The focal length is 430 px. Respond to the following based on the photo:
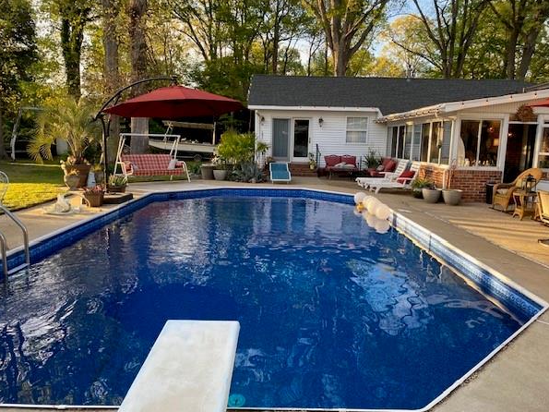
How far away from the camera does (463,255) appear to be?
20.0 ft

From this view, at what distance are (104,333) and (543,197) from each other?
22.0ft

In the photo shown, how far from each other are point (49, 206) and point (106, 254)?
3.42 metres

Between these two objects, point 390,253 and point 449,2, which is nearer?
point 390,253

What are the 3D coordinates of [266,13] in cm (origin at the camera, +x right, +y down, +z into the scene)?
(-56, -1289, 2847)

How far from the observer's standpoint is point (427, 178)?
40.7 ft

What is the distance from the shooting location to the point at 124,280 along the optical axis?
5.60 meters

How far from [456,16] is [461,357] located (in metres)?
27.6

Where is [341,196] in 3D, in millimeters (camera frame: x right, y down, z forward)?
(1963, -283, 12409)

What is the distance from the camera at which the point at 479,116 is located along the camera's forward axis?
1085cm

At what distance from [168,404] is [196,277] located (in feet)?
12.1

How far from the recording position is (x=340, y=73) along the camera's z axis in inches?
954

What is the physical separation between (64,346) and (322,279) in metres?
3.23

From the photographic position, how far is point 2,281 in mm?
5292

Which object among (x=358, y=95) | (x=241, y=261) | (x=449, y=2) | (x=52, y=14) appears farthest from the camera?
(x=449, y=2)

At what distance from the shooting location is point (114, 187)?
1099 cm

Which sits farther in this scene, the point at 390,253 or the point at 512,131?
the point at 512,131

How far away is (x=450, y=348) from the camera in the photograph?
3983mm

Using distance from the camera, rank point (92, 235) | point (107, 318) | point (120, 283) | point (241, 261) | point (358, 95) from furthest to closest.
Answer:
point (358, 95)
point (92, 235)
point (241, 261)
point (120, 283)
point (107, 318)

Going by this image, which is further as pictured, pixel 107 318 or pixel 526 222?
pixel 526 222

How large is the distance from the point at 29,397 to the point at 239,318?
2.03m

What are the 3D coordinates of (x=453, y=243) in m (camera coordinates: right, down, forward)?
(2.81, 0.59, 6.69)

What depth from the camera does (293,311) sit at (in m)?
4.72
